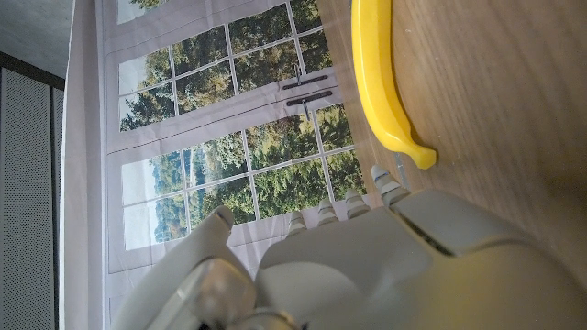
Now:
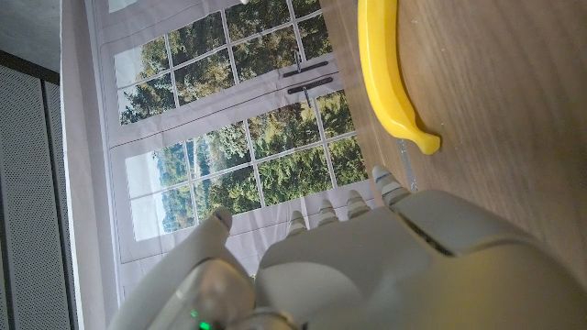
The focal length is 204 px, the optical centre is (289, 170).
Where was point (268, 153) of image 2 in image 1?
[265, 164]
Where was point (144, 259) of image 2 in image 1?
[133, 270]
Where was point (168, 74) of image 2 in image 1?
[170, 83]
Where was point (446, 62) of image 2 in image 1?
[440, 71]
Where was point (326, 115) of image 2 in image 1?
[325, 128]
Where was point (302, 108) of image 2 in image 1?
[300, 120]
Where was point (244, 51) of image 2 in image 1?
[245, 63]
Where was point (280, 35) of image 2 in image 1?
[281, 49]
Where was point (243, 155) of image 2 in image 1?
[239, 165]
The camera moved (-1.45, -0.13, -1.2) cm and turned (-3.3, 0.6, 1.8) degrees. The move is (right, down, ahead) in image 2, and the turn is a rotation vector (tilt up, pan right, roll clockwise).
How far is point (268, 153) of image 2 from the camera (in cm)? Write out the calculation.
In image 1: (265, 164)
Lens distortion: small
Corrected for the turn = (265, 164) rotated by (3.3, -0.6, -1.8) degrees = (262, 153)
Shift in x = 262 - 268 = -6 px, too small to triangulate
Depth by eye ≈ 56.2 cm
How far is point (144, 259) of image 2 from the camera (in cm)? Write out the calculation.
In image 1: (133, 270)
Lens distortion: small, but non-square pixels can throw off triangulation
Depth by eye ≈ 58.9 cm
